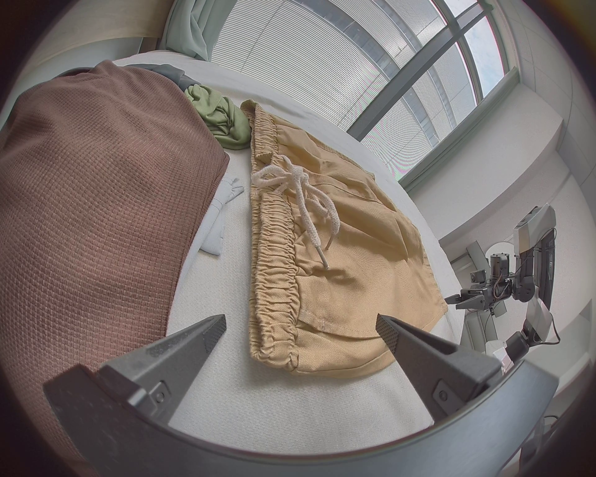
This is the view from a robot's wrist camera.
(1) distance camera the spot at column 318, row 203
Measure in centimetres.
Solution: 14.9cm
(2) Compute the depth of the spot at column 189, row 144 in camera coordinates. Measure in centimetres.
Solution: 11.6cm
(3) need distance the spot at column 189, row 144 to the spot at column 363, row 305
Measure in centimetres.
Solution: 22.6cm
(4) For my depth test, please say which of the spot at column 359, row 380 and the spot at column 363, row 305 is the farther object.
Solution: the spot at column 363, row 305
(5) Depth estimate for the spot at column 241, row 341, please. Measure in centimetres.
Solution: 8.5cm
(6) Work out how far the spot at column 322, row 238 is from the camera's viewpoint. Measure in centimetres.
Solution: 15.6cm
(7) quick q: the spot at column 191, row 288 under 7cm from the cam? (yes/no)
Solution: no
